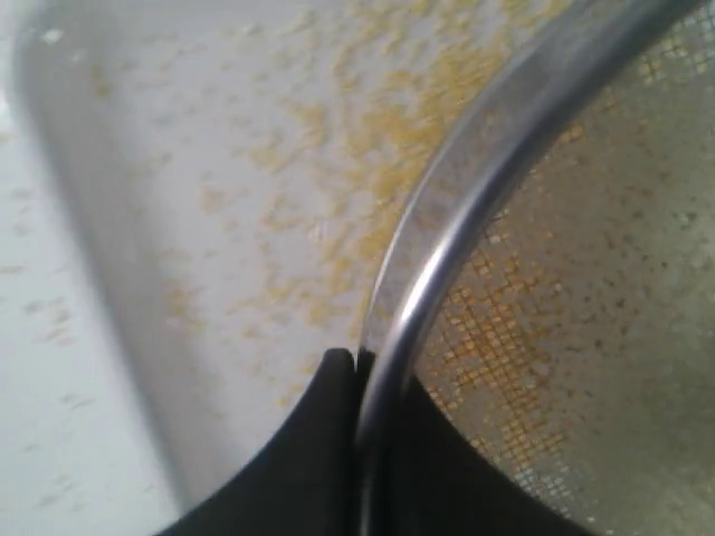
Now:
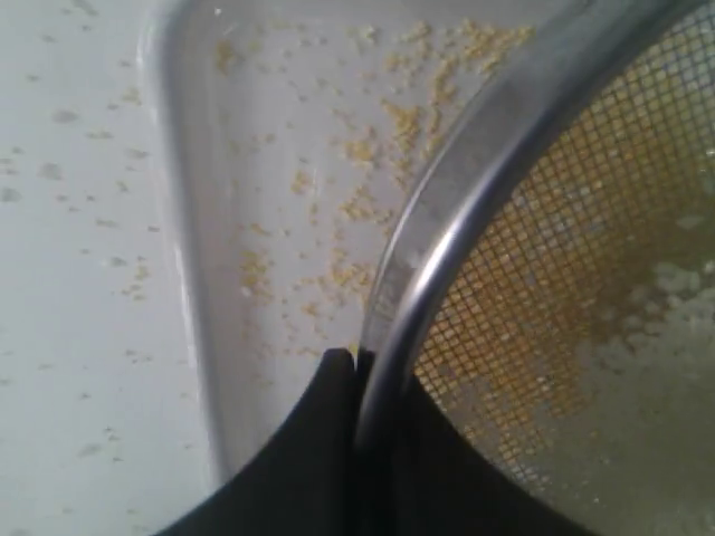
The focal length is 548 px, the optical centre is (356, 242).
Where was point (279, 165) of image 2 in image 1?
[182, 186]
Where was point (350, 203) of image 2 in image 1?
[269, 215]
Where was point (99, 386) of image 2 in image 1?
[43, 440]
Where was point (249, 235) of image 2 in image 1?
[165, 263]
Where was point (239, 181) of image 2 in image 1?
[142, 209]
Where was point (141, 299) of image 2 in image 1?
[66, 346]
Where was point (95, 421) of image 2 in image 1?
[46, 475]
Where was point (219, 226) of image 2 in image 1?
[130, 258]
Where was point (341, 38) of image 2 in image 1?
[220, 41]
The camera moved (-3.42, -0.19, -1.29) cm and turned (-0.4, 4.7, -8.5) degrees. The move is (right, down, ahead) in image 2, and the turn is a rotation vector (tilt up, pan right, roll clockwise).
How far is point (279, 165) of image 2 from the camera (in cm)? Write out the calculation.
Match in image 1: (182, 186)
Lens distortion: small
With the camera's turn undone = (182, 186) rotated by (0.4, -4.7, 8.5) degrees = (142, 151)
Disparity in x = 142 - 279 = -137 px
Pixels from centre = 142 - 356 = -214 px
Depth = (focal length · move right - pixels from centre · move ahead) / disparity = (548 · (-3.42) - (-214) · (-1.29)) / (-137) = (-1874.16 - 276.06) / (-137) = -2150.22 / (-137) = 15.7 cm
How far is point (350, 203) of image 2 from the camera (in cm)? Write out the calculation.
Match in image 1: (269, 215)
Lens distortion: small
With the camera's turn undone = (269, 215) rotated by (0.4, -4.7, 8.5) degrees = (228, 195)
Disparity in x = 228 - 350 = -122 px
Pixels from centre = 228 - 356 = -128 px
Depth = (focal length · move right - pixels from centre · move ahead) / disparity = (548 · (-3.42) - (-128) · (-1.29)) / (-122) = (-1874.16 - 165.12) / (-122) = -2039.28 / (-122) = 16.7 cm
